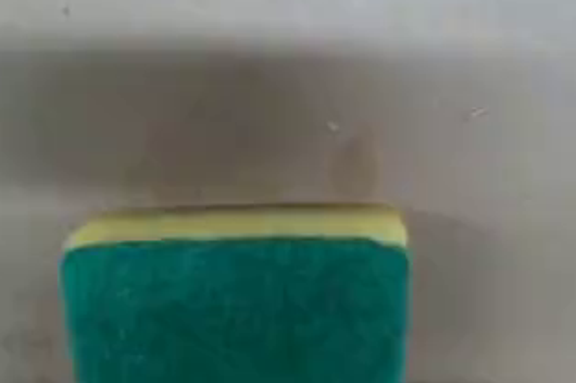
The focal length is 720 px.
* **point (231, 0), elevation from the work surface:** 0 millimeters
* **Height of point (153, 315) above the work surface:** 35 millimeters
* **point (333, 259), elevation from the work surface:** 34 millimeters
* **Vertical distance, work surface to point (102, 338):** 34 millimeters
